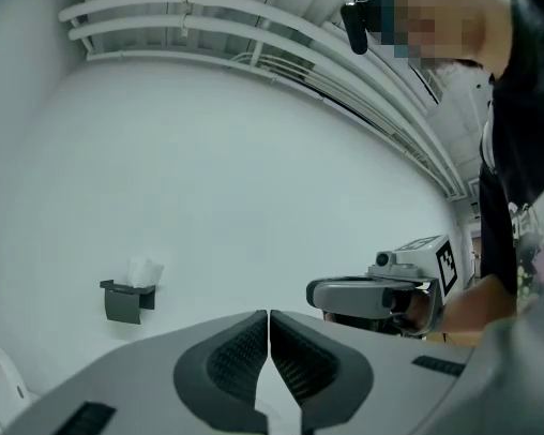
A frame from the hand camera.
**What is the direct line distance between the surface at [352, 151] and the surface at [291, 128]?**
58 cm

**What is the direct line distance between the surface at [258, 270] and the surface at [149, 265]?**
43 cm

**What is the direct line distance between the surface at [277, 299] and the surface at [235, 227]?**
37 cm

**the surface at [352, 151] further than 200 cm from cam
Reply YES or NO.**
NO

